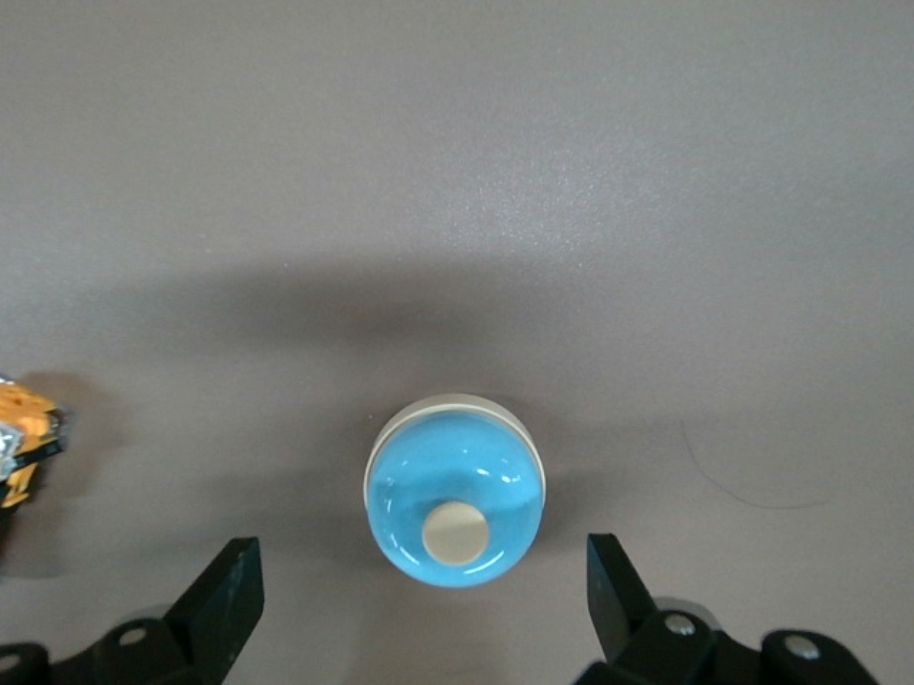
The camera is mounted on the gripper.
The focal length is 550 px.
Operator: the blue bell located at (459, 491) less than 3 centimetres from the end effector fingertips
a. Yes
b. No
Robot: a. Yes
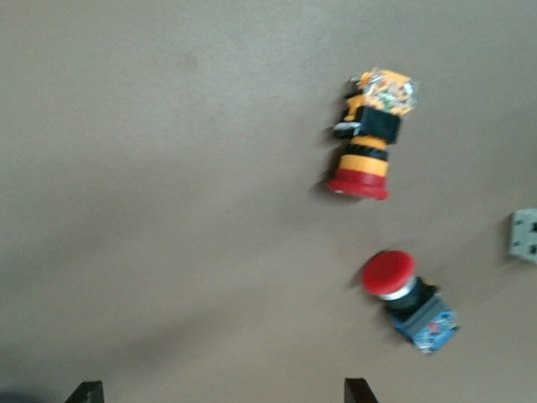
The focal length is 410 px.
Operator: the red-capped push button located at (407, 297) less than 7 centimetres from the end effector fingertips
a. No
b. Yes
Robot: a. No
